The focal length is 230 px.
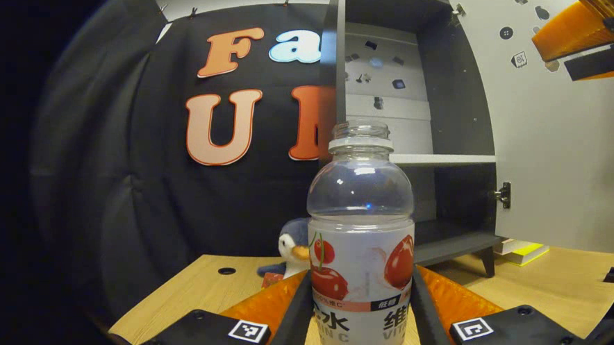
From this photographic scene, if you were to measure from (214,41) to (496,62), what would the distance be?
1.083m

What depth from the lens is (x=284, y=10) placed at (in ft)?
2.791

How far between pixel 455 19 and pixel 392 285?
29.82 inches

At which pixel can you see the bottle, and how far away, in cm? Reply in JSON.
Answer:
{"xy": [361, 243], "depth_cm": 9.4}

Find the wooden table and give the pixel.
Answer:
(562,285)

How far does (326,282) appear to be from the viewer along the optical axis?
103 millimetres

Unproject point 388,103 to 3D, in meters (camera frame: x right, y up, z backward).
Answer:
(0.243, 0.243, -0.619)

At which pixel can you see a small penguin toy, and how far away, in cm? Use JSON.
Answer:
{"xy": [294, 243], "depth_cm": 35.2}

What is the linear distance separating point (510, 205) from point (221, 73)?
1.058 metres

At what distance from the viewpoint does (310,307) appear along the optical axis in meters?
0.113

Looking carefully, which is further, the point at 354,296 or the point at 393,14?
the point at 393,14

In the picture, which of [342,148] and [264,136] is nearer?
[342,148]

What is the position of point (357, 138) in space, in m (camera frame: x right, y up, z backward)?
(0.026, 0.020, -0.111)

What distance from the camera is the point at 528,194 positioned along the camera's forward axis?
0.251 m

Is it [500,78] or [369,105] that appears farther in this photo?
[369,105]

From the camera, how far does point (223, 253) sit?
769 millimetres

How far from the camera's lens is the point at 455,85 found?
0.474 meters

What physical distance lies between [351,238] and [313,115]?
2.343ft

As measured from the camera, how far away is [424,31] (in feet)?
1.910

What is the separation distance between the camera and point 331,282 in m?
0.101

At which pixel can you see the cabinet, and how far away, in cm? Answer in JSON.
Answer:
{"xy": [396, 105], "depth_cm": 61.9}
